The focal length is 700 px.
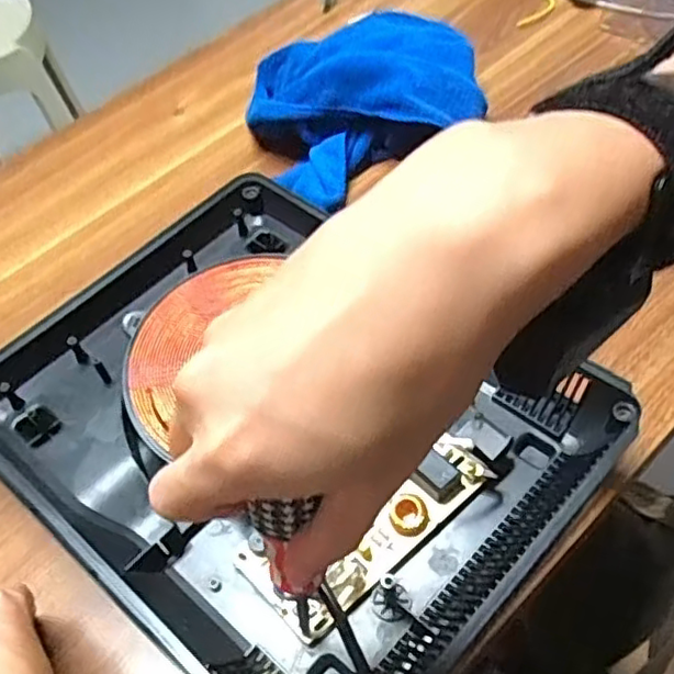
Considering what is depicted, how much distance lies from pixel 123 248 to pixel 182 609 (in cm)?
32.1

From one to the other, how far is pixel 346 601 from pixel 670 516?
369mm

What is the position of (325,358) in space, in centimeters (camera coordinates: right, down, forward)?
(-0.3, 0.6, 18.4)

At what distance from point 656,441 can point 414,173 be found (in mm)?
312

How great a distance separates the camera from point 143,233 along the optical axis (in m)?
0.595

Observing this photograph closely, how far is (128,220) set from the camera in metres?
0.613

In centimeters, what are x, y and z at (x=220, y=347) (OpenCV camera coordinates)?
(-3.3, 0.4, 20.0)

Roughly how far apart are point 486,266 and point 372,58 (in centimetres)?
47.7

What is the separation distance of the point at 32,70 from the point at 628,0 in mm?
1125

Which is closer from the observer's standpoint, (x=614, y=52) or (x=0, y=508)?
(x=0, y=508)

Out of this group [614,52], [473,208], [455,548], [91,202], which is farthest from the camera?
[614,52]

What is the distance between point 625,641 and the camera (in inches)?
20.25

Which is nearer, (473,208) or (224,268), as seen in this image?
(473,208)

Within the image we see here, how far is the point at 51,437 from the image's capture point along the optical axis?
1.463 feet

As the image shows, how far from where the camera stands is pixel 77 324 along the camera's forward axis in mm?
521

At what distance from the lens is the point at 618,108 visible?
0.677 feet

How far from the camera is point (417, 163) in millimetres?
200

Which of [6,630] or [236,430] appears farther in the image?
[6,630]

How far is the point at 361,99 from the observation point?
59.9cm

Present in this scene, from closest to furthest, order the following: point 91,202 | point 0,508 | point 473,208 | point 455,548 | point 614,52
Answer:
point 473,208 → point 455,548 → point 0,508 → point 91,202 → point 614,52

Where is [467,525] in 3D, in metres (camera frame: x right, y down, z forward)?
(0.075, 0.109, 0.389)

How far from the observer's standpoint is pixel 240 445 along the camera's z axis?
187 millimetres

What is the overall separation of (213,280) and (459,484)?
8.02 inches
